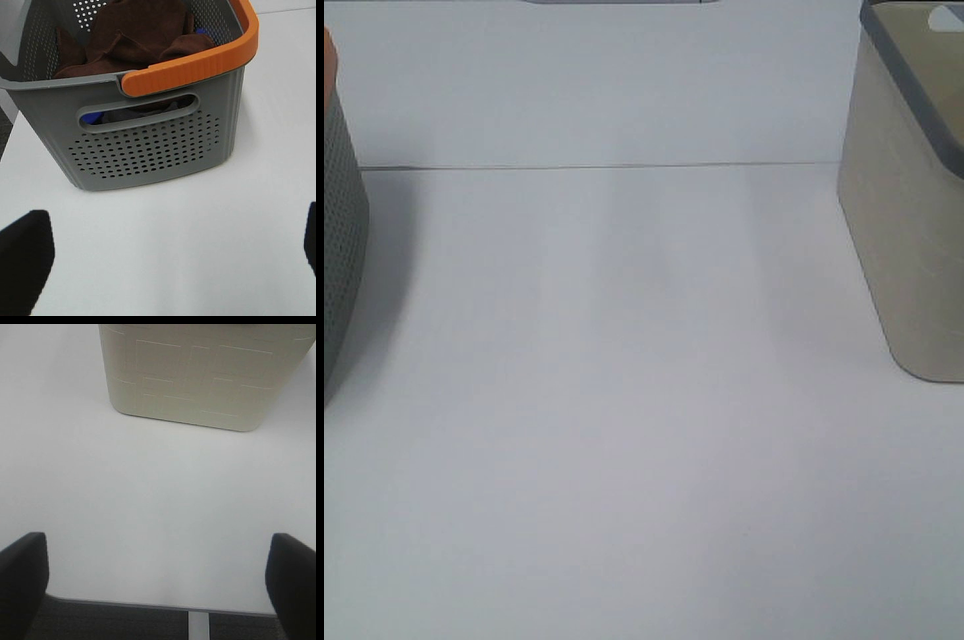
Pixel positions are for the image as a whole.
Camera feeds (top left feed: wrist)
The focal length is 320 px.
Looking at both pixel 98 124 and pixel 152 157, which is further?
pixel 98 124

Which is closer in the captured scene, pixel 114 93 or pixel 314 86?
pixel 114 93

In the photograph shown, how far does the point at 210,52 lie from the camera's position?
0.281 metres

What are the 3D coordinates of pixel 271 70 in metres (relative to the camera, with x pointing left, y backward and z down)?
(-0.199, -0.555, -0.153)

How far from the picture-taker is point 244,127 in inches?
18.92

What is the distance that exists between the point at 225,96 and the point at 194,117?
1.51 inches

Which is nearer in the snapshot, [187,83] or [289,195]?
[187,83]

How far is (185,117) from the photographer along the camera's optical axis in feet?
1.123

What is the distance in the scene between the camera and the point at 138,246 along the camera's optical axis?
1.269 feet

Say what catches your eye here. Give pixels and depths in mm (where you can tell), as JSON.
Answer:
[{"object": "grey perforated basket", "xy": [146, 151], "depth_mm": 373}, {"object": "towel", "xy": [134, 33], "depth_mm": 555}, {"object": "blue cloth", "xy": [90, 117]}]

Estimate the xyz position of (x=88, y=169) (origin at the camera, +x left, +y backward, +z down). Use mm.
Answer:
(82, -393, 13)

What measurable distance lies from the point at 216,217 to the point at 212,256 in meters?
0.048

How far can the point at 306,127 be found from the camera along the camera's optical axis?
0.464 metres

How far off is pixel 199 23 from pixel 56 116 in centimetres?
34.0

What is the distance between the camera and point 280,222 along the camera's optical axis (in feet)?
1.248

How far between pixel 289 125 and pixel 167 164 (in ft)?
0.670

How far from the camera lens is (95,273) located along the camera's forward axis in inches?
14.72

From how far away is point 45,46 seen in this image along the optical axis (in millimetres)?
497
